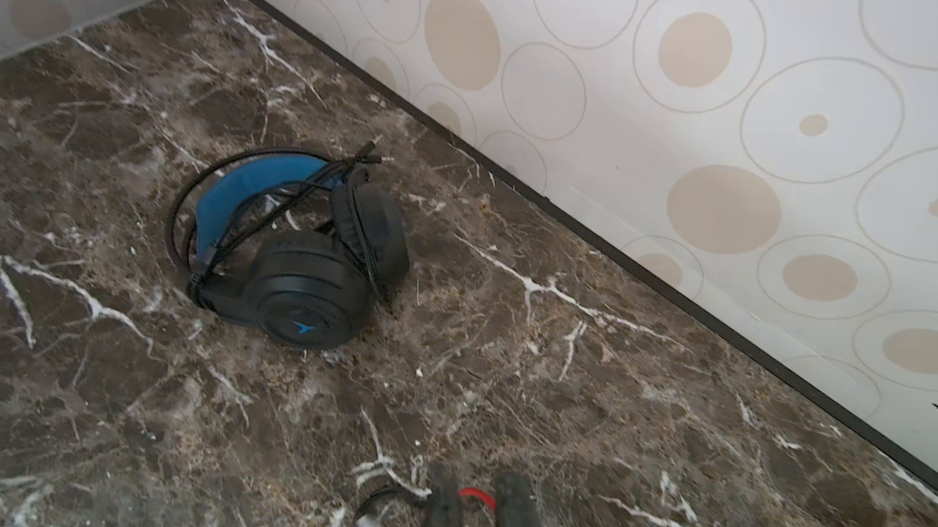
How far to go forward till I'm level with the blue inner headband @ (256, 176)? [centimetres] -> 34.0 cm.
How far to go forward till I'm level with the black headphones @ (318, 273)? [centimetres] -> 21.0 cm.
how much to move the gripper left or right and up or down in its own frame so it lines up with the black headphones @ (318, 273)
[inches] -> Left by 4.6 in and down by 2.3 in.
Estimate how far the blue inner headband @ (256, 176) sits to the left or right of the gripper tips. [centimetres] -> Left by 21.5 cm.
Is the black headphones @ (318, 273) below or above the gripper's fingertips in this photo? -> Above.
